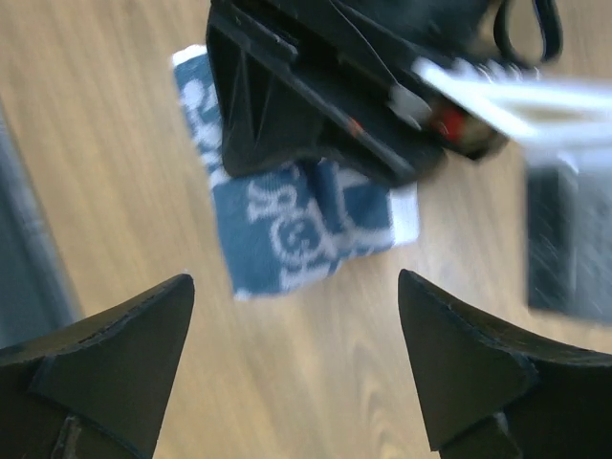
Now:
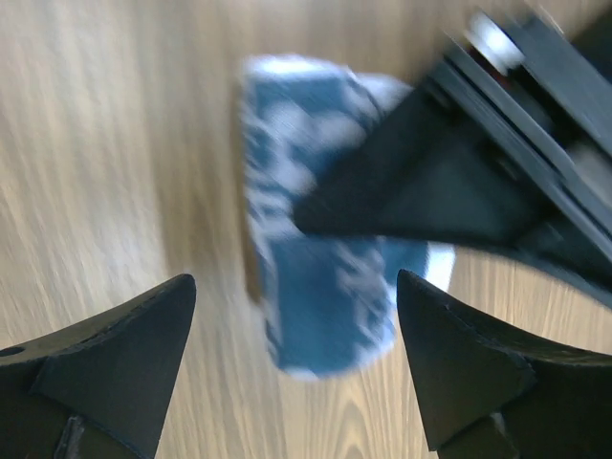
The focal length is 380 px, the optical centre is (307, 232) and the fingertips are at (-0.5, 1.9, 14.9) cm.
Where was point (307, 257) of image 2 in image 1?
[236, 194]
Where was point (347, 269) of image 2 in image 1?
[260, 202]
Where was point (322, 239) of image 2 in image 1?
[243, 177]
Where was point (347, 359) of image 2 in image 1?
[273, 282]
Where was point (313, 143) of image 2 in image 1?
[210, 103]
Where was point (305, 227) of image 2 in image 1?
[231, 171]
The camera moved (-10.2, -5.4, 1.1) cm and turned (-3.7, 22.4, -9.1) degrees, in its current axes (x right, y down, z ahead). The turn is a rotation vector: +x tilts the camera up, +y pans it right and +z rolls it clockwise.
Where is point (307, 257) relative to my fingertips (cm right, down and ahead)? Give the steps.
Match in image 1: (236, 194)
Lens distortion: small
Without the rotation = (236, 194) rotated by (3.7, -22.4, 9.1) degrees = (70, 134)
Disparity in x = 70 - 307 = -237 px
Pixels from centre = 70 - 307 = -237 px
Depth = (focal length × move right - pixels from centre × move ahead) / disparity = (380 × (-10.2) - (-237) × 1.1) / (-237) = (-3876 - (-260.7)) / (-237) = -3615.3 / (-237) = 15.3 cm
Right of the camera = (x - centre x) × depth / focal length = (307 - 307) × 15.3 / 380 = 0.0 cm
Down from the camera = (y - centre y) × depth / focal length = (257 - 232) × 15.3 / 380 = 1.0 cm
From the fingertips = (right, down, depth) - fingertips = (0.0, 1.0, 15.3) - (-0.5, 1.9, 14.9) = (0.5, -0.9, 0.4) cm
Would the fingertips close on that exact spot? maybe
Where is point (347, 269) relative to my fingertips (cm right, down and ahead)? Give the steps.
Match in image 1: (260, 202)
Lens distortion: small
Without the rotation = (260, 202) rotated by (3.7, -22.4, 9.1) degrees = (101, 150)
Disparity in x = 101 - 347 = -246 px
Pixels from centre = 101 - 307 = -206 px
Depth = (focal length × move right - pixels from centre × move ahead) / disparity = (380 × (-10.2) - (-206) × 1.1) / (-246) = (-3876 - (-226.6)) / (-246) = -3649.4 / (-246) = 14.8 cm
Right of the camera = (x - centre x) × depth / focal length = (347 - 307) × 14.8 / 380 = 1.6 cm
Down from the camera = (y - centre y) × depth / focal length = (269 - 232) × 14.8 / 380 = 1.4 cm
From the fingertips = (right, down, depth) - fingertips = (1.6, 1.4, 14.8) - (-0.5, 1.9, 14.9) = (2.1, -0.5, -0.1) cm
Would the fingertips close on that exact spot? maybe
